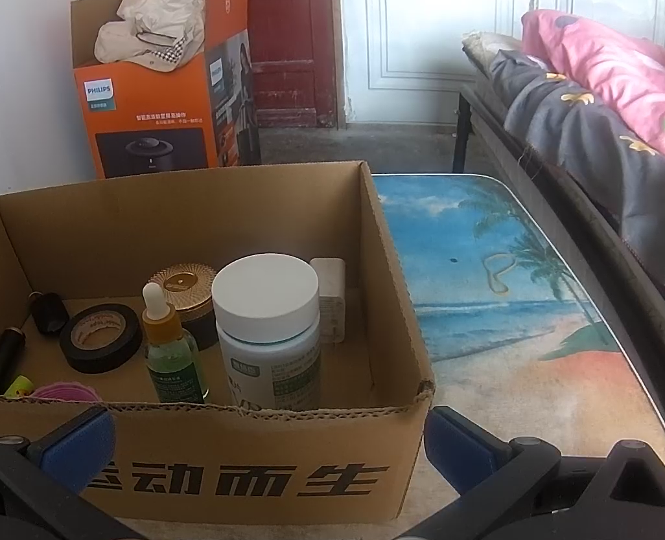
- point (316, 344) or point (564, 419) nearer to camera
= point (316, 344)
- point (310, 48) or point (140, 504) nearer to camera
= point (140, 504)
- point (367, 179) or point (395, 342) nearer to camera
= point (395, 342)
